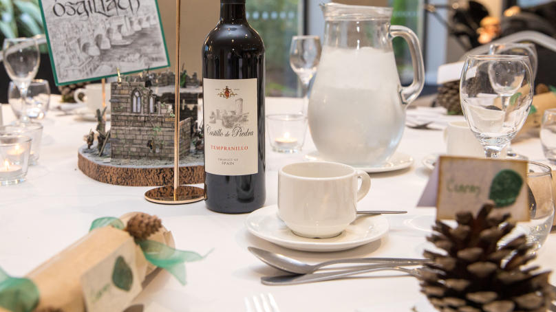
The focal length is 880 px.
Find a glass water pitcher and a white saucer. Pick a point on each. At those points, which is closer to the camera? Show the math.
Glass water pitcher: at (360, 85), depth ≈ 116.5 cm
White saucer: at (293, 241), depth ≈ 88.3 cm
Comparison: 88.3 < 116.5
Answer: white saucer
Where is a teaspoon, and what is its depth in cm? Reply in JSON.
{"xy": [312, 267], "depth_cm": 84.7}
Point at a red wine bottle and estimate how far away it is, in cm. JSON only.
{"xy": [233, 99], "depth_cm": 97.9}
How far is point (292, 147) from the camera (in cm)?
135.5
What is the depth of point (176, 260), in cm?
78.0
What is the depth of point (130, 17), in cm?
131.6
